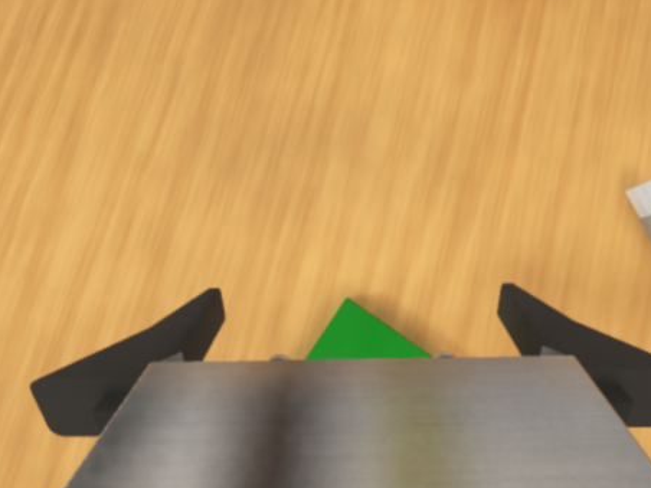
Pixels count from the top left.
Prompt: Quick one: depth of pixel (399, 314), in centimeters? Round it. Number only.
Response: 19

Prompt: Distance from pixel (399, 314) to pixel (22, 117), in centimeters? Round it. Number only.
Response: 24

Prompt: Is the camera more than 8.1 cm away from pixel (586, 173)? Reply YES or NO.
Response: YES

Prompt: In this picture, how far from the camera is pixel (3, 314), in centimeters? Round it. Number only.
Response: 22

Prompt: what is distance between pixel (222, 124) and pixel (3, 314)
Answer in centimeters. Round it. Number only.
Response: 15

